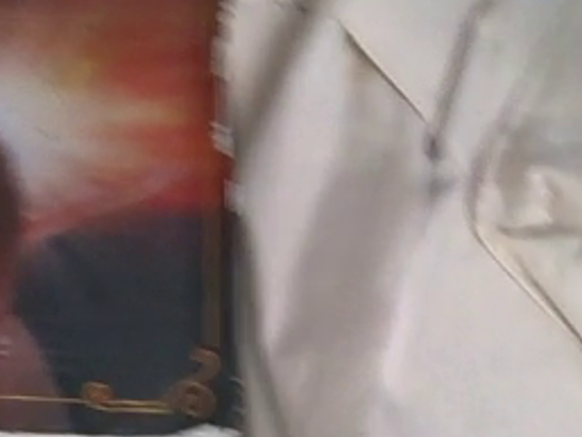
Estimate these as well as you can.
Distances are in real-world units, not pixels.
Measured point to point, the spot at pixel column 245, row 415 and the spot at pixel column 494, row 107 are 5.6 inches apart.
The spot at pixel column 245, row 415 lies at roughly 9.0 inches from the camera.
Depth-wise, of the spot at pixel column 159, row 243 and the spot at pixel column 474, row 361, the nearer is the spot at pixel column 159, row 243.
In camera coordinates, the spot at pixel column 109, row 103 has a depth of 9.1 inches.
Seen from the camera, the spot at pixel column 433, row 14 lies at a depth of 11.9 inches.
